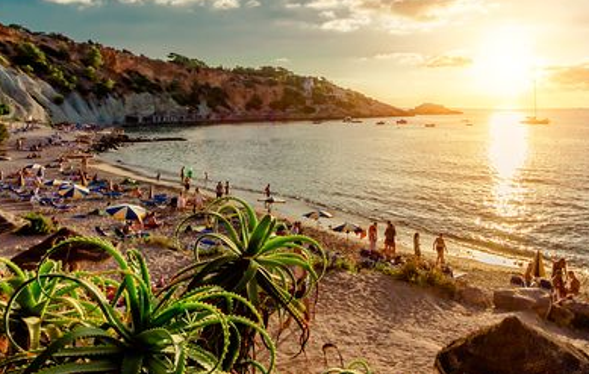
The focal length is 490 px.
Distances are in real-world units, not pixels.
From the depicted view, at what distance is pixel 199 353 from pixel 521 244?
30.2 meters

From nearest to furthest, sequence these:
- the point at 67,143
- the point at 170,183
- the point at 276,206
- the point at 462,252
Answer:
the point at 462,252 < the point at 276,206 < the point at 170,183 < the point at 67,143

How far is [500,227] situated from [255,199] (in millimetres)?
20280

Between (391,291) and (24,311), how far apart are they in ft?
49.7

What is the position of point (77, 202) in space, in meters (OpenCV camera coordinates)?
(-13.39, 0.76, 34.63)

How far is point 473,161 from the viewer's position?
73062 millimetres

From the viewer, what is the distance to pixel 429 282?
56.8 ft

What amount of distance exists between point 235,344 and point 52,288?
0.94 meters

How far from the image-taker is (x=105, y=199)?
3577 cm

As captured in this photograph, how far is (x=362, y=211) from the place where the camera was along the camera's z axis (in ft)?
129

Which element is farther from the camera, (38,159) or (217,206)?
(38,159)

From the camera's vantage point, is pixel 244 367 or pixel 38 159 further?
pixel 38 159

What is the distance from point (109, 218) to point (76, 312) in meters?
28.8

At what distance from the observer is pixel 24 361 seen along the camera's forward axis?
244 centimetres

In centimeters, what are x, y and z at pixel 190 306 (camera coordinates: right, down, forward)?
(-39, 46, 211)

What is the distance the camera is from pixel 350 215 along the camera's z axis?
37794 millimetres

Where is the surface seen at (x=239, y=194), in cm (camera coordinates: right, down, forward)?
(-450, 53, 4574)

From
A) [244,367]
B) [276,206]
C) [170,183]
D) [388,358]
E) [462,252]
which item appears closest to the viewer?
[244,367]

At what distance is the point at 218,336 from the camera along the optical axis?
3142 millimetres

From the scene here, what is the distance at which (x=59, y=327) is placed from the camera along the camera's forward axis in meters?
2.64

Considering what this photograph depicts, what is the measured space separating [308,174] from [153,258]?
3850cm

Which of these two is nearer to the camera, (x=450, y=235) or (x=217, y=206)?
(x=217, y=206)

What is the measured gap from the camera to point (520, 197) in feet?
141
